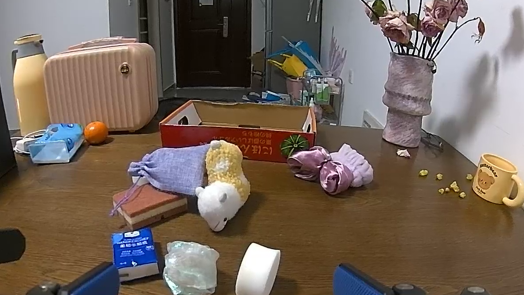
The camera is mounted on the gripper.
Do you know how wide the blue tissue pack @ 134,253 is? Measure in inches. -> 2.2 in
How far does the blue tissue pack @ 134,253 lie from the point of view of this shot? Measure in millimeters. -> 388 mm
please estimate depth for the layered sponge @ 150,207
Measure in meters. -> 0.475 m
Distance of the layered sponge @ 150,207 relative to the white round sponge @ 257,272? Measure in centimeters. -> 21.5 cm
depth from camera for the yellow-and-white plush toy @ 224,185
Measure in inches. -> 18.5 in
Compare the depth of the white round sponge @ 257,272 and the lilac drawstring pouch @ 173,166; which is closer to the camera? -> the white round sponge
